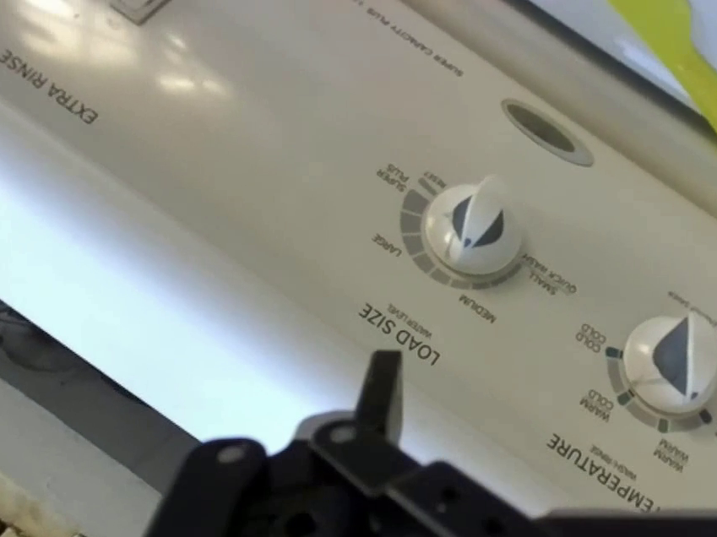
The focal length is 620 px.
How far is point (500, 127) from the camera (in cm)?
27.2
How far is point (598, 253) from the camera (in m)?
0.26
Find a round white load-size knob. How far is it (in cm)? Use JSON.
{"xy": [472, 229], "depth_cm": 22.7}
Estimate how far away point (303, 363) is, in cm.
22.0
